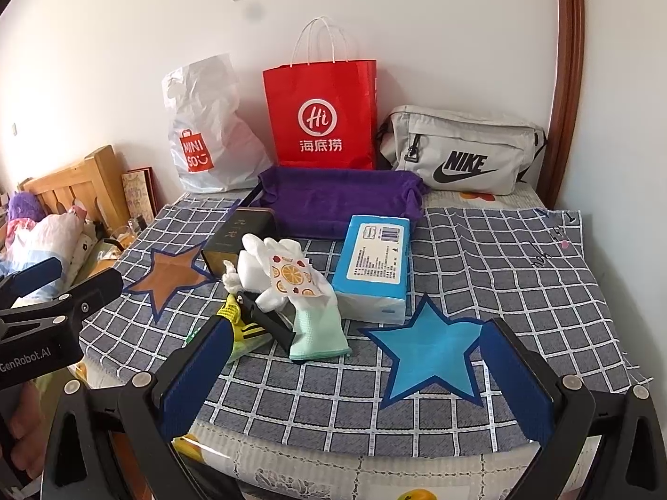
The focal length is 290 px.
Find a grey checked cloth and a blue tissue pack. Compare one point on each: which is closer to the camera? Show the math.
Grey checked cloth: pixel (517, 266), depth: about 41.4 cm
Blue tissue pack: pixel (370, 281), depth: about 34.1 cm
Depths: 34.1 < 41.4
Closer to the camera: blue tissue pack
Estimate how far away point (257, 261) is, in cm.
32.4
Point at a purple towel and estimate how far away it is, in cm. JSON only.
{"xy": [313, 202], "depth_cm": 58.9}
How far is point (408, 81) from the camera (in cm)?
62.5
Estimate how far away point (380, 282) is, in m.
0.34
